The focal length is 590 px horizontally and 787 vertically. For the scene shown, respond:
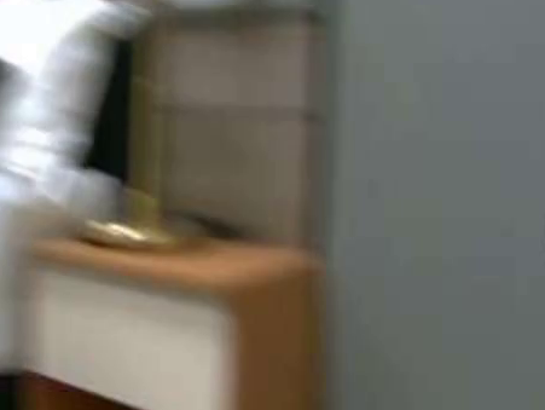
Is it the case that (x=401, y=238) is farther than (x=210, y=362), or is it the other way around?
(x=401, y=238)

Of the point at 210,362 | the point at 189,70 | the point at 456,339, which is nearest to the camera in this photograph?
the point at 210,362

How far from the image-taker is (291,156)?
1.038 m

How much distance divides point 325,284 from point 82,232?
16.14 inches

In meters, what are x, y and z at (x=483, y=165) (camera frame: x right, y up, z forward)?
(0.307, 0.044, 0.905)

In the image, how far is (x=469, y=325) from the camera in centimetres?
92.2

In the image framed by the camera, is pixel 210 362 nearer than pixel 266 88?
Yes

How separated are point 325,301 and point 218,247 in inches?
7.72

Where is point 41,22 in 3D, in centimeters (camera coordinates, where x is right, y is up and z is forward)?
(-43.6, 25.8, 107.1)

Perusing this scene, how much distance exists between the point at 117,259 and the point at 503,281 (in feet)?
1.839

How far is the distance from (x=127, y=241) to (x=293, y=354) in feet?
0.934

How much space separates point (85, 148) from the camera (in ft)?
3.729

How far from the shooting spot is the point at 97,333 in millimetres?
843

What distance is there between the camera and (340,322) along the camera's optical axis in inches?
39.90

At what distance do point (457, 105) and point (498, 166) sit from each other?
0.089 metres

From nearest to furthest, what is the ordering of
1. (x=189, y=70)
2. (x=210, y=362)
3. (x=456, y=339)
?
(x=210, y=362), (x=456, y=339), (x=189, y=70)

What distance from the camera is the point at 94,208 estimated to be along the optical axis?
3.428ft

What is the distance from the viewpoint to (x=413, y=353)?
95.9 centimetres

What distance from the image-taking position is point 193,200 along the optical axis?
1132mm

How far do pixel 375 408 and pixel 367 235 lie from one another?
214 millimetres

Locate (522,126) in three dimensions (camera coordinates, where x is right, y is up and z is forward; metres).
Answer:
(0.353, 0.084, 0.880)

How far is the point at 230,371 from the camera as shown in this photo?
749 mm

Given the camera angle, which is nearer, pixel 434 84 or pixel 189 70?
pixel 434 84
